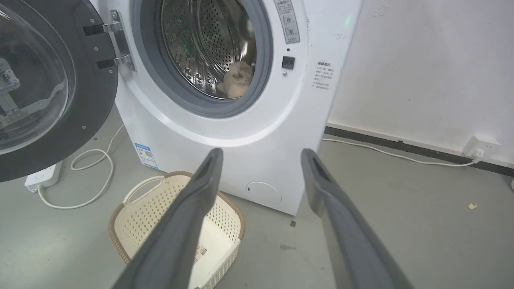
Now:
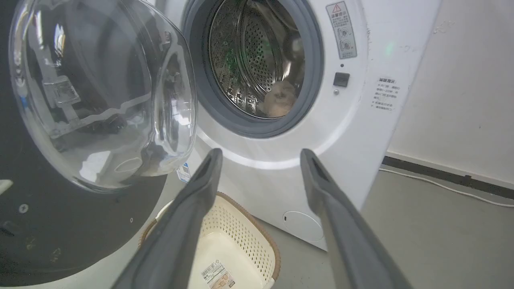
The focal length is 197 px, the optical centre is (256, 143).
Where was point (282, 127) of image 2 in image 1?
[240, 107]
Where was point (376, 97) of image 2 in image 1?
[316, 78]
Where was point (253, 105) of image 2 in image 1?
[213, 85]
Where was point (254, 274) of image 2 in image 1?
[223, 240]
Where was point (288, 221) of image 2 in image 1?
[252, 191]
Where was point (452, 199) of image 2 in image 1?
[388, 161]
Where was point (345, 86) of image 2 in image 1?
[291, 68]
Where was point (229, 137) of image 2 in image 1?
[190, 118]
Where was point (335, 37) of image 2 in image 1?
[281, 24]
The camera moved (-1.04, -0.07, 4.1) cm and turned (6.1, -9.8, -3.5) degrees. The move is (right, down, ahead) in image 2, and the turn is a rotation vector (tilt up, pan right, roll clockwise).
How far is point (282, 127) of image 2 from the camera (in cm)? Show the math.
Same point in image 1: (240, 107)
Lens distortion: small
Corrected for the turn = (240, 107) rotated by (-6.1, 9.8, 3.5) degrees = (275, 128)
Parallax in x = 275 − 282 = -7 px, too small to triangulate
Estimated depth ≈ 43.7 cm
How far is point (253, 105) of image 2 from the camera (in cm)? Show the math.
Same point in image 1: (213, 85)
Lens distortion: small
Corrected for the turn = (213, 85) rotated by (-6.1, 9.8, 3.5) degrees = (251, 107)
Parallax in x = 251 − 253 = -2 px, too small to triangulate
Estimated depth ≈ 78.2 cm
